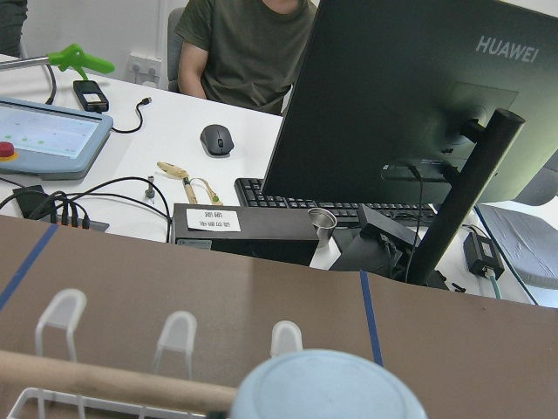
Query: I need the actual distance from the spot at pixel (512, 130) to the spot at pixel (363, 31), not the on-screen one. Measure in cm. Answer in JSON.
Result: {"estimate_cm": 22.9}
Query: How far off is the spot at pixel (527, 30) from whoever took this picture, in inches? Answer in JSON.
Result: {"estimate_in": 20.0}
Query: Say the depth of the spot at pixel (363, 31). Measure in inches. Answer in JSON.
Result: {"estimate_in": 17.9}
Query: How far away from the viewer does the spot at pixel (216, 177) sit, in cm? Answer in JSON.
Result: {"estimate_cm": 83.6}
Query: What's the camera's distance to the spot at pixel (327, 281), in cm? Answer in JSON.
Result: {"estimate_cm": 52.7}
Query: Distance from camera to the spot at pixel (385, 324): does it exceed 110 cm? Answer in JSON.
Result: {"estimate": false}
